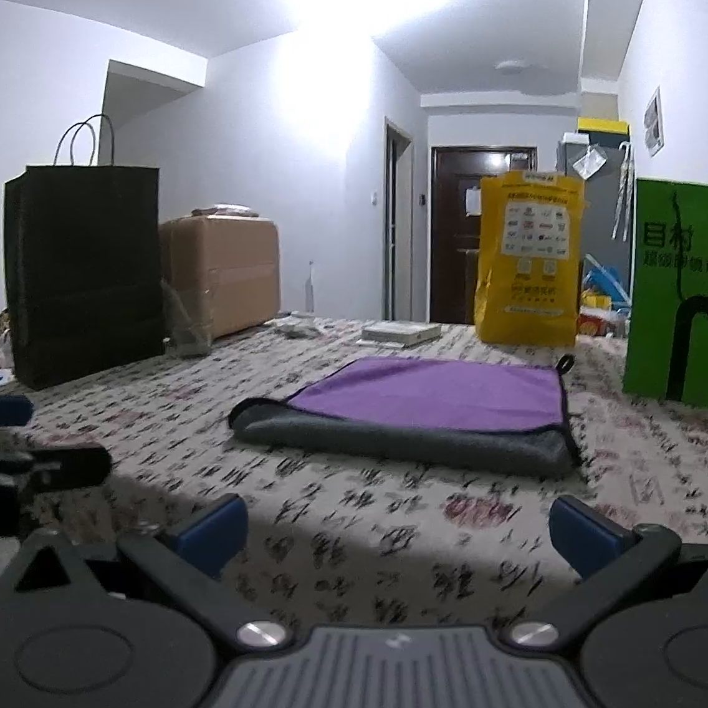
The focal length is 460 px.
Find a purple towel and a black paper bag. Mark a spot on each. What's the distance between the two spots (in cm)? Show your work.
Purple towel: at (428, 393), depth ≈ 51.8 cm
Black paper bag: at (81, 239), depth ≈ 54.3 cm
Gap in the image plane ≈ 55.6 cm
Depth gap = 54.3 - 51.8 = 2.5 cm
Straight-line distance = √(gap in the image plane² + depth gap²) = √(55.6² + 2.5²) = 55.7 cm
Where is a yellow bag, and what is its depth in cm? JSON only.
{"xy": [531, 214], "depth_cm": 72.7}
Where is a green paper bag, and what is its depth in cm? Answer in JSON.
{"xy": [698, 247], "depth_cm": 45.2}
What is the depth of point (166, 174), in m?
3.307
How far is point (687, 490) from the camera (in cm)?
30.1
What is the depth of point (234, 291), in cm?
84.2
